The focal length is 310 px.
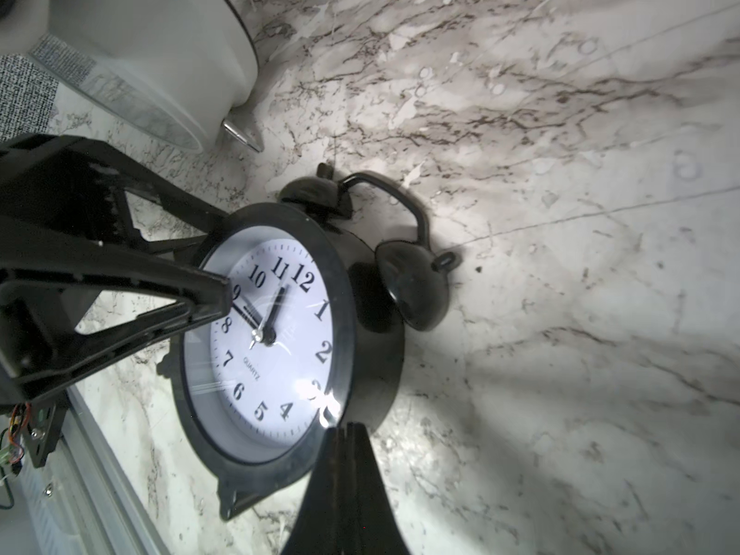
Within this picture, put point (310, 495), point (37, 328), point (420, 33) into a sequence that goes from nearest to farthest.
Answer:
point (310, 495) → point (37, 328) → point (420, 33)

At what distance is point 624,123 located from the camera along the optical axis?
10.9 centimetres

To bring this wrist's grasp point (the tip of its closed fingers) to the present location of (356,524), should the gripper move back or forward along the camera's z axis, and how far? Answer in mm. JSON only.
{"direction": "back", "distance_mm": 34}

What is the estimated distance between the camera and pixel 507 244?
0.121 metres

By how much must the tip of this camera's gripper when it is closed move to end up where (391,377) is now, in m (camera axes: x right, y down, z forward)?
(0.015, -0.011, 0.029)

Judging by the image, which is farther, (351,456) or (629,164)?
(629,164)

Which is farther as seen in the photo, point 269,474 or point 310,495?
point 269,474

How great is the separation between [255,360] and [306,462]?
1.88 inches

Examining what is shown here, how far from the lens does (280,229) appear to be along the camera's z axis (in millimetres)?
123

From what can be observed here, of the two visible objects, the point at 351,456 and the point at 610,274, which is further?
the point at 610,274

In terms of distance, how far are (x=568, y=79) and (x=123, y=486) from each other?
1.141 ft

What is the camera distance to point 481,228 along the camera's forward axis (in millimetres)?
126

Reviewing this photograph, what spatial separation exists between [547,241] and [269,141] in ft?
0.530

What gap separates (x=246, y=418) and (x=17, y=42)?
5.46 inches

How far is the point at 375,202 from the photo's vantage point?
15.0 cm

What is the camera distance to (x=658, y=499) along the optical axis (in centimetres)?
9.6

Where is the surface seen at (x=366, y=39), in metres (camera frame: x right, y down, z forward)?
(-0.002, -0.118, 0.163)

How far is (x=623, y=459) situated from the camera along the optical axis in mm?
100

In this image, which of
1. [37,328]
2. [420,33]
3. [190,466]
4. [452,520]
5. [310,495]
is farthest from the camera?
[190,466]

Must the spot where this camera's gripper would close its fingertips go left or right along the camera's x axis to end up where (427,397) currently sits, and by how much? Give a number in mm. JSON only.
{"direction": "right", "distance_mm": 30}

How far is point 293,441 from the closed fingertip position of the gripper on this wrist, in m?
0.032

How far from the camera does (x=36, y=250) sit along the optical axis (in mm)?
84

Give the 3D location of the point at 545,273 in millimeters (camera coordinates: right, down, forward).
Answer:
(61, -1, 115)

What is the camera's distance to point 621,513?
99mm

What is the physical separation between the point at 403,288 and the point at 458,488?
0.238ft

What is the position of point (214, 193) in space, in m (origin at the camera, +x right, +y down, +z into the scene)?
(-0.110, -0.055, 0.210)

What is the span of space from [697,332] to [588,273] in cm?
2.9
